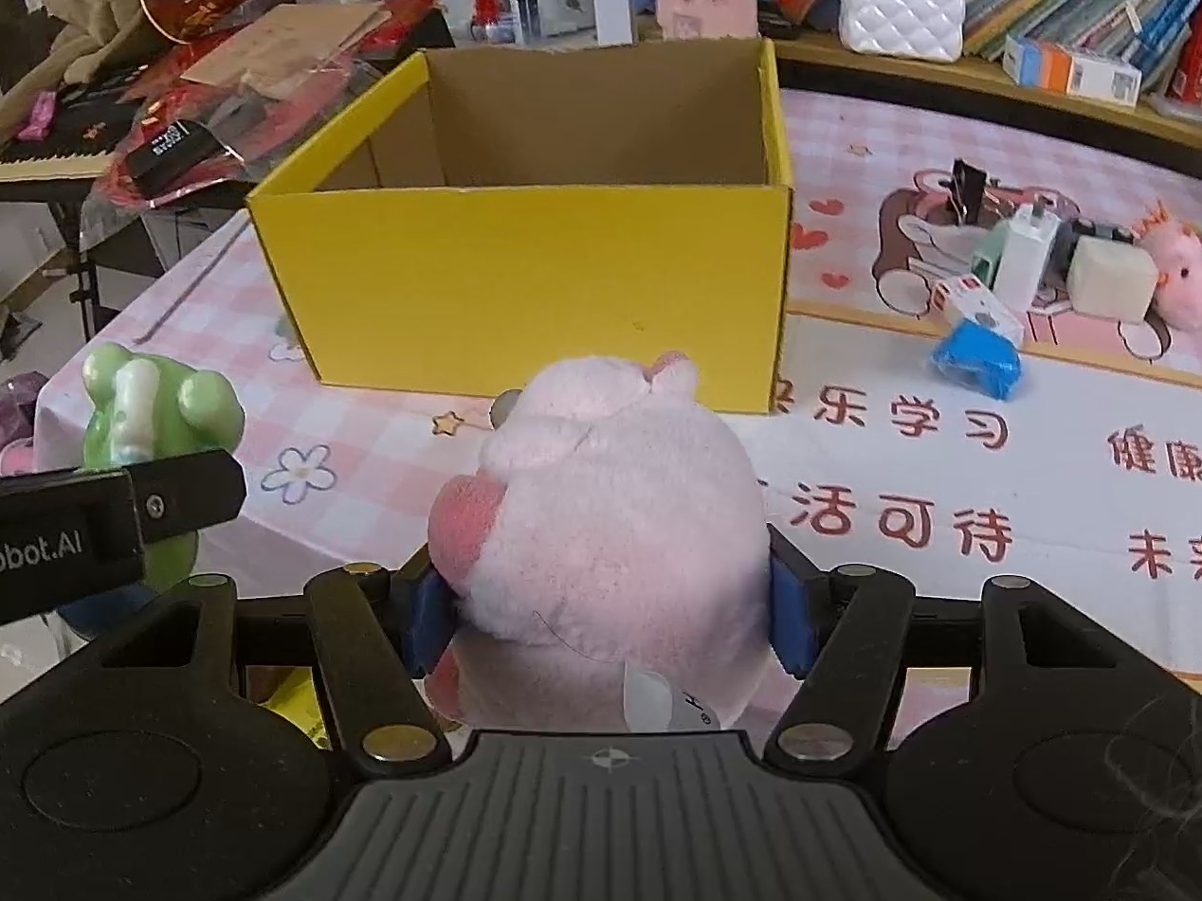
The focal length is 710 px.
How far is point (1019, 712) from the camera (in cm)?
5.5
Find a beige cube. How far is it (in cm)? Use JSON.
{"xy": [1109, 279], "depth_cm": 34.8}
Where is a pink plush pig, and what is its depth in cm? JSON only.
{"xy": [608, 544], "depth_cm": 10.6}
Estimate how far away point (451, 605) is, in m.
0.108
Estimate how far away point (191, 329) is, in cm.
42.3
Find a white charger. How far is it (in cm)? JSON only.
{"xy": [1024, 257], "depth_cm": 35.7}
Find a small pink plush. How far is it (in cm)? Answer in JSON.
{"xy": [1180, 279], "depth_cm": 33.5}
